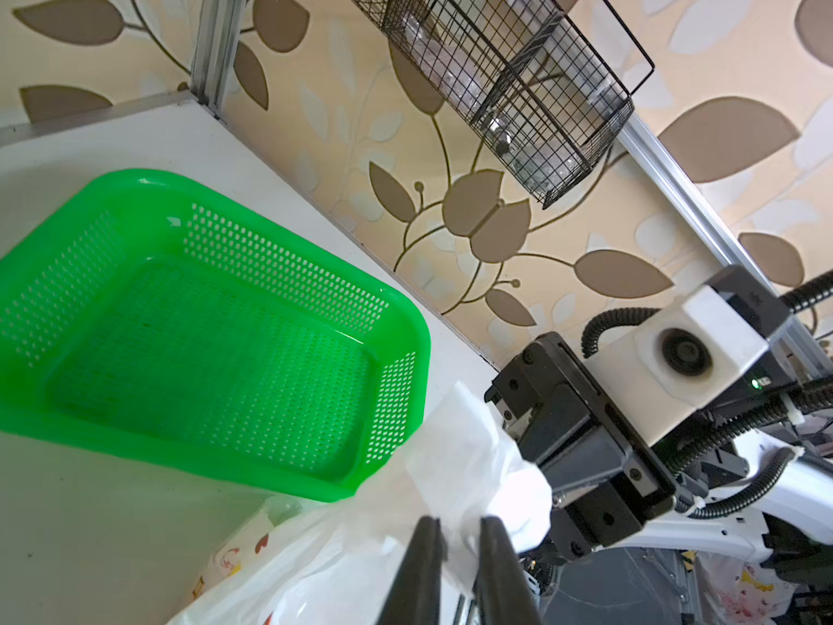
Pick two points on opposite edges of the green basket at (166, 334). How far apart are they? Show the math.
Real size ≈ 26.8 cm
Opposite edges: (158, 464), (218, 194)
Apparent size = √((218 − 158)² + (464 − 194)²) = 277 px
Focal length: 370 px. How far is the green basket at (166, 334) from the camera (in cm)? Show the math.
Depth = focal length × real size / apparent size = 370 × 26.8 / 277 = 35.8 cm
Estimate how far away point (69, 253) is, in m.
0.314
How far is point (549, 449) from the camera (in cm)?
16.8
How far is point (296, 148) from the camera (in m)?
0.641
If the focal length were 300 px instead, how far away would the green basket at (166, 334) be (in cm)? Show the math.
Depth = focal length × real size / apparent size = 300 × 26.8 / 277 = 29.0 cm
